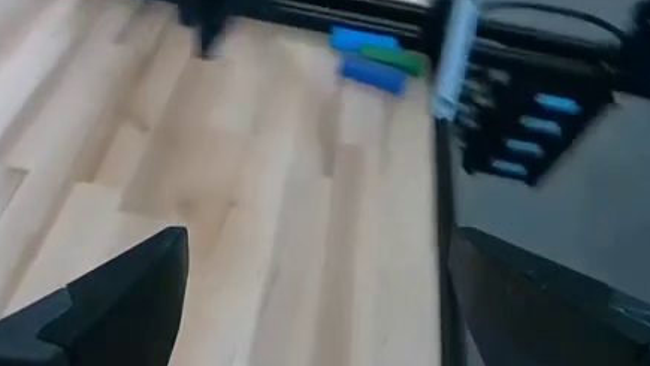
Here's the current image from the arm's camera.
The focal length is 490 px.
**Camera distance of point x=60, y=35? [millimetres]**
506 millimetres

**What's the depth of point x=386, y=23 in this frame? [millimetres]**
603 millimetres

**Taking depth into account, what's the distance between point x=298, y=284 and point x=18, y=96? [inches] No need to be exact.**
13 inches

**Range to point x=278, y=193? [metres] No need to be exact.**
0.44 metres

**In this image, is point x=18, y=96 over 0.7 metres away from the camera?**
nope

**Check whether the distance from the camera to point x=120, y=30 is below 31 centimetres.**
nope

